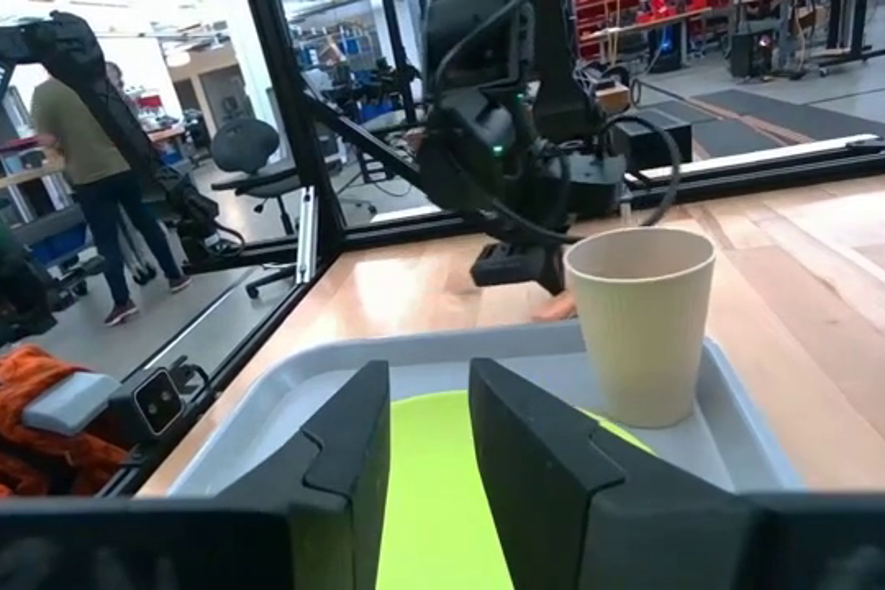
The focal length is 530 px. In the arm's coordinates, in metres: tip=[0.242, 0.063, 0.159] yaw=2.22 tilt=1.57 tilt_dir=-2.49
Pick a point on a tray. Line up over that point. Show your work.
Tray: at (721, 444)
Going straight down, the gripper lands: below the picture
Offset right in the picture ≈ 0.144 m
Offset up in the picture ≈ 0.152 m
Picture right, in the arm's axes = (cos(yaw), sin(yaw)) = (cos(2.22), sin(2.22)) = (-0.605, 0.797)
Picture up, in the arm's axes = (-sin(yaw), cos(yaw)) = (-0.797, -0.605)
Move = offset right × picture right + offset up × picture up = 0.144 × (-0.605, 0.797) + 0.152 × (-0.797, -0.605) = (-0.208, 0.023) m
New position = tip + move = (0.242, 0.063) + (-0.208, 0.023) = (0.034, 0.086) m
Distance to move = √((-0.208)² + 0.023²) = 0.209 m
Lined up to begin with (within 0.02 m)? 0.209 ≥ 0.02, so no
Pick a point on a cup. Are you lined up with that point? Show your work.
Cup: at (659, 305)
Going straight down, the gripper lands: below the picture
Offset right in the picture ≈ 0.116 m
Offset up in the picture ≈ 0.158 m
Picture right, in the arm's axes = (cos(yaw), sin(yaw)) = (cos(2.22), sin(2.22)) = (-0.605, 0.797)
Picture up, in the arm's axes = (-sin(yaw), cos(yaw)) = (-0.797, -0.605)
Move = offset right × picture right + offset up × picture up = 0.116 × (-0.605, 0.797) + 0.158 × (-0.797, -0.605) = (-0.196, -0.003) m
New position = tip + move = (0.242, 0.063) + (-0.196, -0.003) = (0.046, 0.060) m
Distance to move = √((-0.196)² + (-0.003)²) = 0.196 m
Lined up (within 0.02 m)? 0.196 ≥ 0.02, so no
